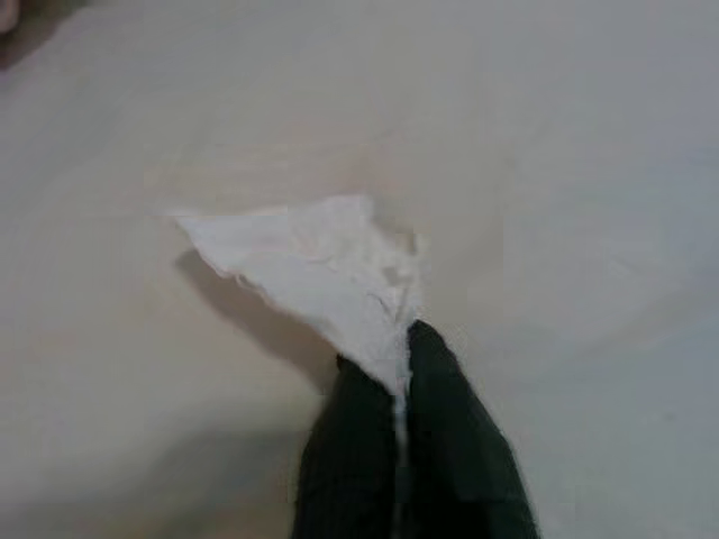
Say which is more distant from the camera: the surface at (578, 215) or the surface at (594, 426). Answer: The surface at (578, 215).
Of the surface at (410, 371) and the surface at (527, 201), which lies nearer to the camera? Answer: The surface at (410, 371).
The crumpled white tissue at (319, 271) from the surface at (238, 361), distance? Use centimeters. Answer: About 2.8 cm.
Could you check if the crumpled white tissue at (319, 271) is closer to the camera than 5 cm? Answer: Nope.
Determine whether the surface at (444, 385) or the surface at (238, 361) is closer to the camera. Answer: The surface at (444, 385).
What is the depth value of the surface at (254, 247)? Use centimeters. Answer: About 12.0 cm.
